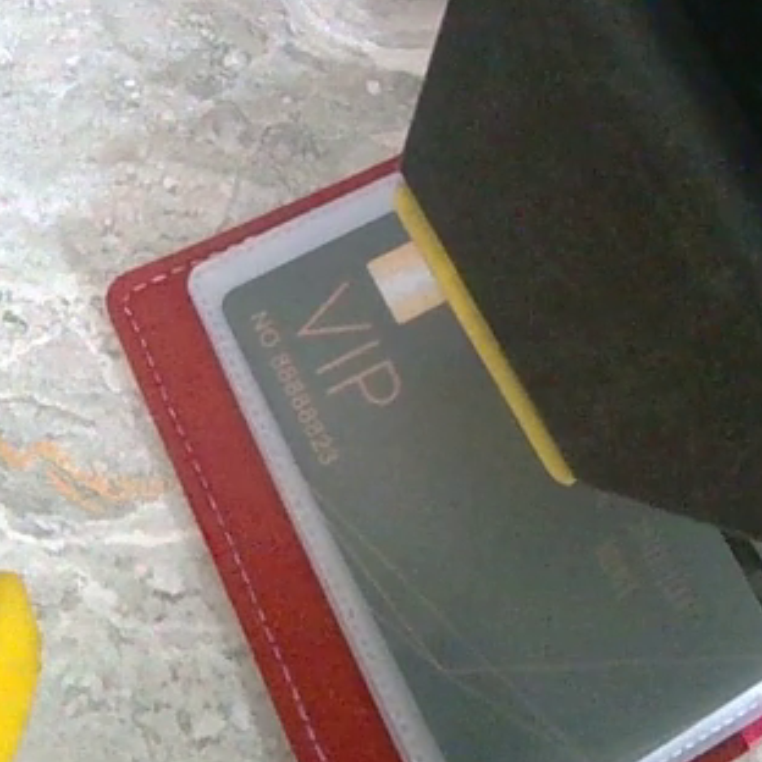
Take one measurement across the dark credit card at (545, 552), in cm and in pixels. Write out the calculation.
Real span ≈ 8.5 cm
Opposite edges: (364, 227), (654, 748)
Span in pixels = √((654 − 364)² + (748 − 227)²) = 596 px
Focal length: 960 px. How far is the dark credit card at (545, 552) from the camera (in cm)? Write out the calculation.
Depth = focal length × real span / span in pixels = 960 × 8.5 / 596 = 13.7 cm
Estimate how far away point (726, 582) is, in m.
0.137
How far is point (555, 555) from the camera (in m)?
0.136
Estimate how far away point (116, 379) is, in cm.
15.0
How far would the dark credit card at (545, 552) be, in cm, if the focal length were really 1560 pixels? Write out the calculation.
Depth = focal length × real span / span in pixels = 1560 × 8.5 / 596 = 22.2 cm
